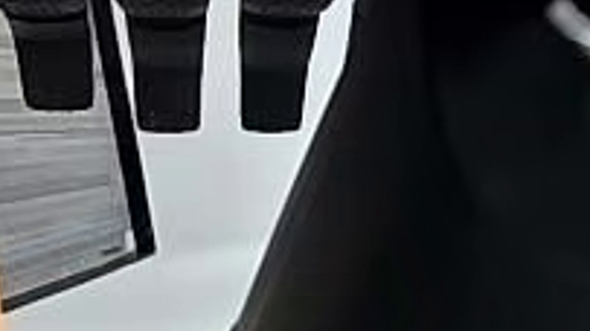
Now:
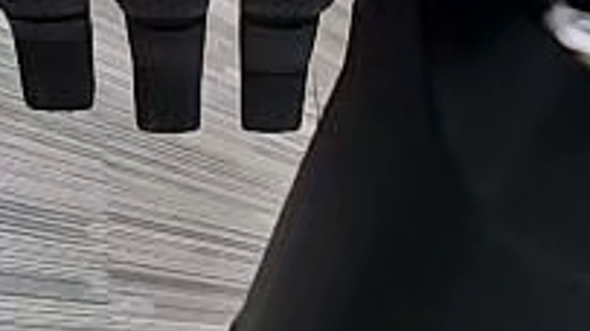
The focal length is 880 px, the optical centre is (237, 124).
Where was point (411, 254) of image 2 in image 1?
on the gripper
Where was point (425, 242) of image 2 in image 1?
on the gripper
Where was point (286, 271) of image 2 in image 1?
on the gripper
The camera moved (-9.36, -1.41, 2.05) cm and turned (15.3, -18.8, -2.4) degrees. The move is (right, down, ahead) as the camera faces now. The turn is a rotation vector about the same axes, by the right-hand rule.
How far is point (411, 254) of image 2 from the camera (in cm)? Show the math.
Match in image 1: it moves with the camera, so can't triangulate
Depth by eye ≈ 6.4 cm
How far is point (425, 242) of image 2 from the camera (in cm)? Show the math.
Match in image 1: it moves with the camera, so can't triangulate
Depth by eye ≈ 6.3 cm
